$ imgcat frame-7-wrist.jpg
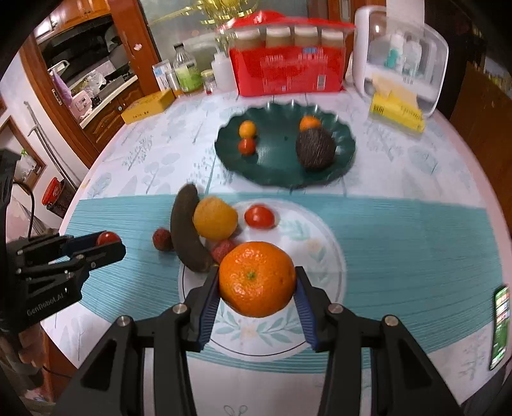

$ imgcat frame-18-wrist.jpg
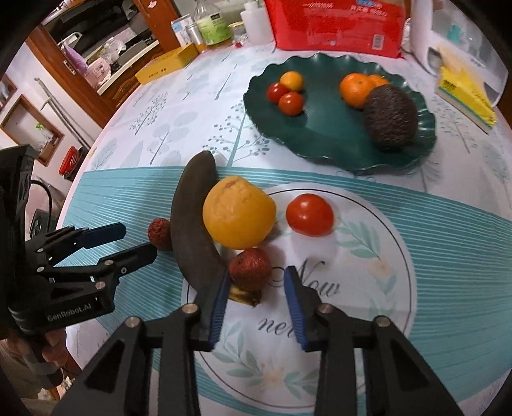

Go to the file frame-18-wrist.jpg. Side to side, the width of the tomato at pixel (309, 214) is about 0.036 m.
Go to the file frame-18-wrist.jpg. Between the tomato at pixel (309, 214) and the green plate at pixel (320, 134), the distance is 0.103 m.
